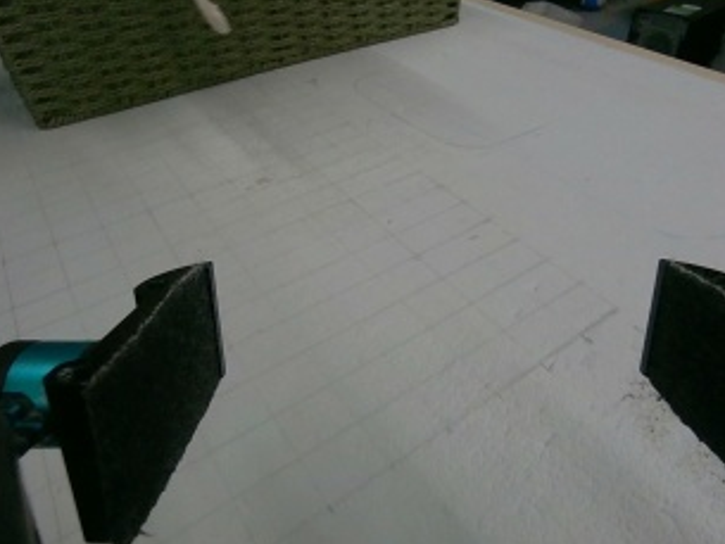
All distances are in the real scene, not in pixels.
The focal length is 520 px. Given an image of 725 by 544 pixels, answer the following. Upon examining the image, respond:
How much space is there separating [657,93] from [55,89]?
42.8 cm

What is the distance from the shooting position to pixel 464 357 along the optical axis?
202mm

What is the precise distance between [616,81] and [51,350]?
0.428 metres

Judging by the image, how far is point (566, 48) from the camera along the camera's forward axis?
1.470ft

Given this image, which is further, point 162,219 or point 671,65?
point 671,65

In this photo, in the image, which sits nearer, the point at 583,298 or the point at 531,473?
the point at 531,473

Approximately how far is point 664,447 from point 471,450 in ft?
0.212

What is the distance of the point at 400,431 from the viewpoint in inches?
7.09

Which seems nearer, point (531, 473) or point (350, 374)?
point (531, 473)

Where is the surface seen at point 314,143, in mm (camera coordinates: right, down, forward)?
(-31, -83, 336)

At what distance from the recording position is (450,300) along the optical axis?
8.87 inches

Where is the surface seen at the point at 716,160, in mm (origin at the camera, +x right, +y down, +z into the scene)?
(211, -67, 300)

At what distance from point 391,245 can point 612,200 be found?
0.125 metres

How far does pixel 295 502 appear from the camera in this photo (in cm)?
16.3

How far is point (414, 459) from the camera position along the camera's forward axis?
0.172 metres

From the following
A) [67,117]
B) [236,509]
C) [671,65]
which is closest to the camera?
[236,509]

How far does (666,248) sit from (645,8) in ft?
3.907

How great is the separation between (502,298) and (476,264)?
0.077ft

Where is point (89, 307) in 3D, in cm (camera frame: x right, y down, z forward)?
(-12.2, 1.6, 23.3)

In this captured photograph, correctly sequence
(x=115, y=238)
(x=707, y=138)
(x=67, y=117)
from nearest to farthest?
(x=115, y=238) < (x=707, y=138) < (x=67, y=117)

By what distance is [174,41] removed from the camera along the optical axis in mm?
380

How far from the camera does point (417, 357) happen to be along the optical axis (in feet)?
0.668

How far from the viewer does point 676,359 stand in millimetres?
88
